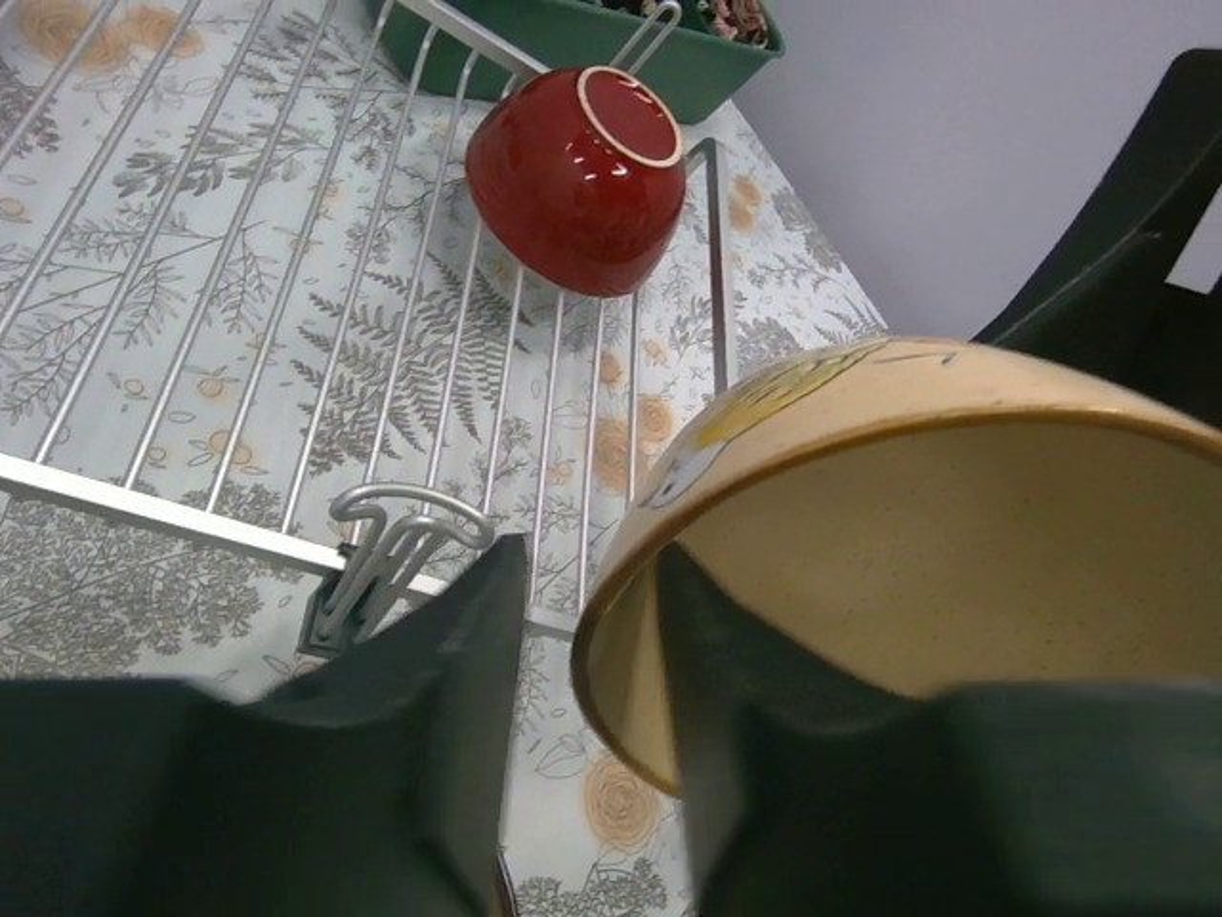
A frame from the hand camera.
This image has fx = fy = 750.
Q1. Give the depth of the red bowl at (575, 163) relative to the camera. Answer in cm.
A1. Depth: 33.0 cm.

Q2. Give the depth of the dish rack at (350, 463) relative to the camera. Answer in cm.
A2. Depth: 31.8 cm.

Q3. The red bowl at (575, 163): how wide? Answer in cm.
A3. Around 10.1 cm across.

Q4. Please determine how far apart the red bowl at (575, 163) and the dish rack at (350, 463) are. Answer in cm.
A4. About 16.4 cm.

